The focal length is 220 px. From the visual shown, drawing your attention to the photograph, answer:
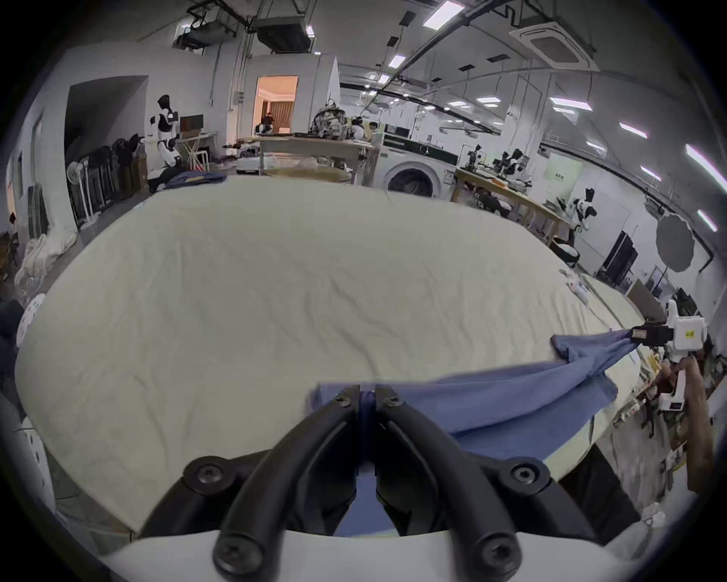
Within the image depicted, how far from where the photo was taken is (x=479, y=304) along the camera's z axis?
1.288 feet

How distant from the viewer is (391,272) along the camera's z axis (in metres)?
0.41

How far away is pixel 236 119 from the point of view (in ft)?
12.46

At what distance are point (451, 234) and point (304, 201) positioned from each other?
0.48m

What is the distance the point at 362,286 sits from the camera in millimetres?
362

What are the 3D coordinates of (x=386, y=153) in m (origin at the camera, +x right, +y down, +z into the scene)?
(0.153, -0.924, 1.248)

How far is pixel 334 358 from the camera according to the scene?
0.25 meters

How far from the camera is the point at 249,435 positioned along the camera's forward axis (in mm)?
164

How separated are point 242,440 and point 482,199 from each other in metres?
4.97

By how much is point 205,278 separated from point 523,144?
7658 mm

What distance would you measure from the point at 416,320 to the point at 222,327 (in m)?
0.28

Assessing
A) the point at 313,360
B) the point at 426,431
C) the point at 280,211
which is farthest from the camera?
the point at 280,211

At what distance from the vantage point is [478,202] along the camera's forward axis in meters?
4.18

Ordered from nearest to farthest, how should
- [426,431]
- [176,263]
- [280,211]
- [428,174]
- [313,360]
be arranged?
[426,431]
[313,360]
[176,263]
[280,211]
[428,174]

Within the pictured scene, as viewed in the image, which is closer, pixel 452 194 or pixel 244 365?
pixel 244 365

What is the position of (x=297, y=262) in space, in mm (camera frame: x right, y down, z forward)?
(-119, -52, 376)

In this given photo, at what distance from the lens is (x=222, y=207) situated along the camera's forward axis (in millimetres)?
499

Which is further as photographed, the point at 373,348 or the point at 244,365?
the point at 373,348

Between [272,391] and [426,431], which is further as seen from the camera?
[272,391]

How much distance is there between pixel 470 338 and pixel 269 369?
298 mm

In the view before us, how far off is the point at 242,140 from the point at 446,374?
1.67 meters

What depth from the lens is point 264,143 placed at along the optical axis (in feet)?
3.83

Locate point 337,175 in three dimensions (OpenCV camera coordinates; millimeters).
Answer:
(-217, -947, 1593)
